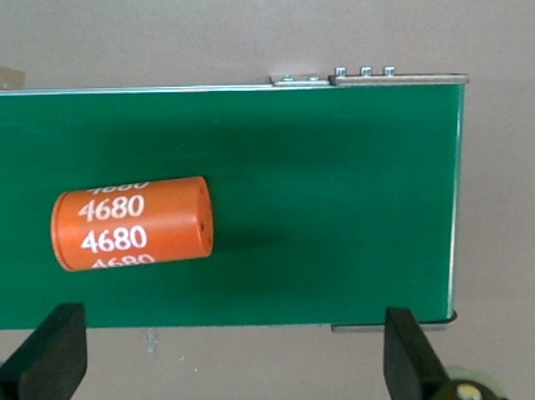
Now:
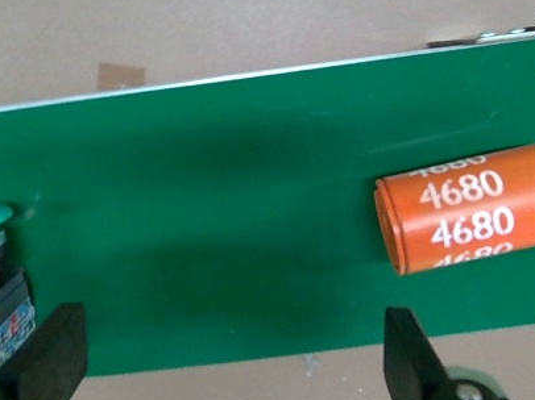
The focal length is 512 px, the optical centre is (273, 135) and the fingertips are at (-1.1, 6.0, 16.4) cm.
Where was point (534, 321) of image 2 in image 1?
[310, 322]
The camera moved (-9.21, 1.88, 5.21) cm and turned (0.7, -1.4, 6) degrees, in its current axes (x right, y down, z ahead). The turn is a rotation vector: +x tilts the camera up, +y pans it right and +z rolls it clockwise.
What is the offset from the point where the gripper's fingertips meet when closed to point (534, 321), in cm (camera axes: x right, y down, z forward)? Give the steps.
Match in image 1: (310, 322)
Lens distortion: small
With the camera's turn undone = (310, 322) rotated by (-0.7, 1.4, -6) degrees = (343, 324)
Disparity in x = 343 − 534 = -191 px
Pixels from centre = 343 − 273 = 70 px
Depth = (focal length × move right − pixels from centre × move ahead) ÷ disparity = (512 × (-9.21) − 70 × 5.21) ÷ (-191) = (-4715.52 − 364.7) ÷ (-191) = -5080.22 ÷ (-191) = 26.6 cm
Right of the camera ≈ 13.7 cm
Down from the camera ≈ 9.8 cm
From the fingertips = (right, down, depth) − fingertips = (13.7, 9.8, 26.6) − (-1.1, 6.0, 16.4) = (14.8, 3.8, 10.2) cm
Between the fingers? no
